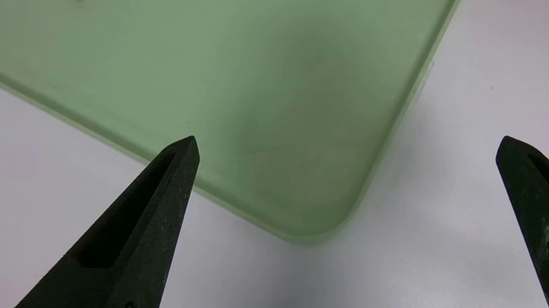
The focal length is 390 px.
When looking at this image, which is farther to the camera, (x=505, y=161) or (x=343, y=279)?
(x=343, y=279)

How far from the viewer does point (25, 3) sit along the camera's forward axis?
301 mm

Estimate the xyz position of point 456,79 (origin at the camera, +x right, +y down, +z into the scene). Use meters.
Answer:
(0.114, -0.047, 0.236)

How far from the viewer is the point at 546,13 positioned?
0.232 m

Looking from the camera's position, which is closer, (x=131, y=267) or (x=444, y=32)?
(x=131, y=267)

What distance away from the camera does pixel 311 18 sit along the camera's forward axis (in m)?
0.259

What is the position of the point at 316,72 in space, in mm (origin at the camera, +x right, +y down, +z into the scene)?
(28, -53, 252)

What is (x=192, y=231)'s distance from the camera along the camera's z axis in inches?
9.85

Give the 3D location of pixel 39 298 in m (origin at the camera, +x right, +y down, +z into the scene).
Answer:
(-0.039, 0.024, 0.068)

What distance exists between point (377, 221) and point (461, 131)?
0.075 m

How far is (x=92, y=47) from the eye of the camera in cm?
28.5

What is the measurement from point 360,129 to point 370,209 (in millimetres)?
50

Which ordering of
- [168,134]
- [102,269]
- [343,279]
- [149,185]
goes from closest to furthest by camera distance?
1. [102,269]
2. [149,185]
3. [343,279]
4. [168,134]

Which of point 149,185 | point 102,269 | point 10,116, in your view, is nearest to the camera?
point 102,269

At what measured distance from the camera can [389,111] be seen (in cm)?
23.9

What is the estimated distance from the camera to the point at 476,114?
230 mm

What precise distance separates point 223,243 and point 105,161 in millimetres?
97

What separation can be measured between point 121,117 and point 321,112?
0.133m

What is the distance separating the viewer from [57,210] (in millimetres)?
270

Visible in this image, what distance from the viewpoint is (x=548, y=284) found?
0.266ft

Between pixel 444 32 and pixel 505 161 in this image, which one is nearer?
pixel 505 161

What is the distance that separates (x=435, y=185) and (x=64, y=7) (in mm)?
282

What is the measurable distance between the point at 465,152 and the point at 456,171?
0.013 meters
